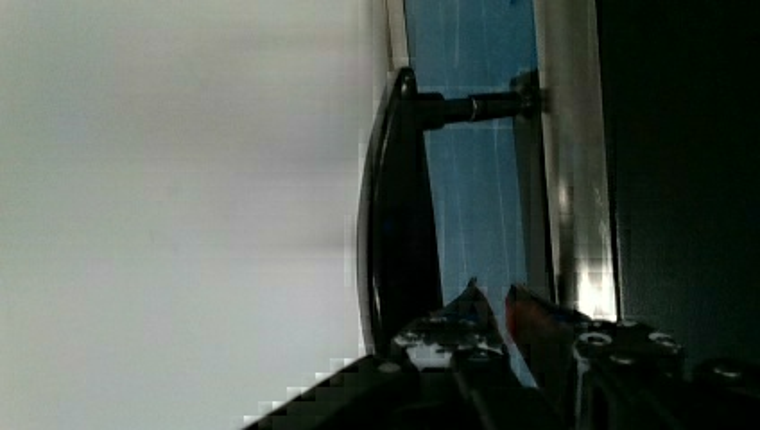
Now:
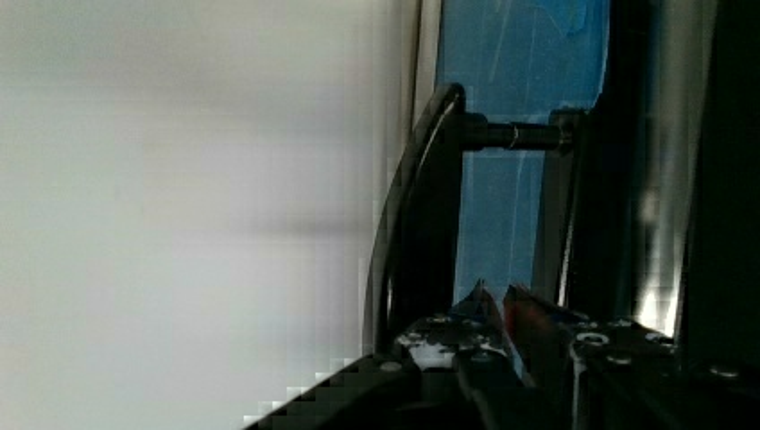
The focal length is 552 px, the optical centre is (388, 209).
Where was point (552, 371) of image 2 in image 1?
on the gripper
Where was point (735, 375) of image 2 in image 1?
on the gripper
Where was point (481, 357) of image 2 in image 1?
on the gripper
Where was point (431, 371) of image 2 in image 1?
on the gripper
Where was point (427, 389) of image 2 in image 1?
on the gripper
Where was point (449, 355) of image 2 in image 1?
on the gripper
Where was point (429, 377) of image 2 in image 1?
on the gripper
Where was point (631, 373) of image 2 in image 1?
on the gripper
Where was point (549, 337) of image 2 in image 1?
on the gripper
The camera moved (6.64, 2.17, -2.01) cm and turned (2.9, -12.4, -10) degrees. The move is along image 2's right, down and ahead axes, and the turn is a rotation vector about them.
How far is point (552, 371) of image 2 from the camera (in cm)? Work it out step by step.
Same point in image 1: it moves with the camera, so can't triangulate
Estimated depth ≈ 14.1 cm
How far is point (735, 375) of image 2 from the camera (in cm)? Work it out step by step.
Same point in image 1: it moves with the camera, so can't triangulate
Estimated depth ≈ 10.6 cm
